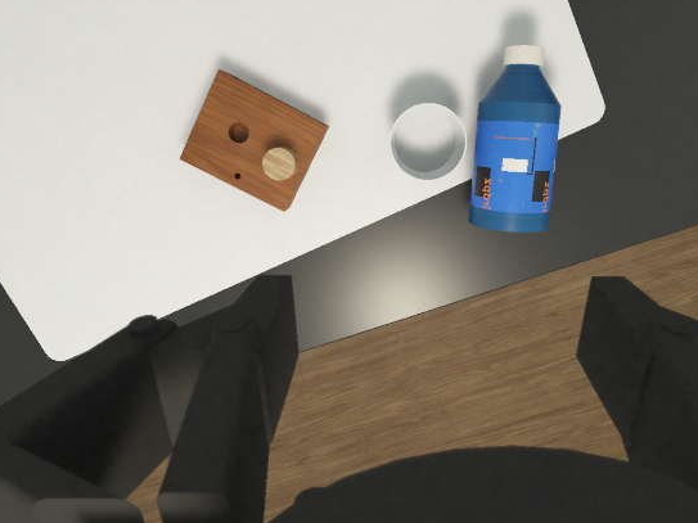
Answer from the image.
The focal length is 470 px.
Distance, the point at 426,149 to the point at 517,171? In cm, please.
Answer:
9.0
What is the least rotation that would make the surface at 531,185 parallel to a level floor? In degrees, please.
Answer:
14
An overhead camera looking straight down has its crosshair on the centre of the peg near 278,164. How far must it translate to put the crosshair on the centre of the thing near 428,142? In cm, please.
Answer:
12.0
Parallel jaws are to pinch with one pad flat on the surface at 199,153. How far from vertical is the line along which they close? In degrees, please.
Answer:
0
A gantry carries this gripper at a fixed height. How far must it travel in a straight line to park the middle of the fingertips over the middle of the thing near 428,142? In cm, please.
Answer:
3.6
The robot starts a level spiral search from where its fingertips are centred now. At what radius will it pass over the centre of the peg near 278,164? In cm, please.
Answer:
10.3
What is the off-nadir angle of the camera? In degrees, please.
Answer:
17
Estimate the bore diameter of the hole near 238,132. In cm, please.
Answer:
1.7
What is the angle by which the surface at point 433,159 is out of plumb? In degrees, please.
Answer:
89
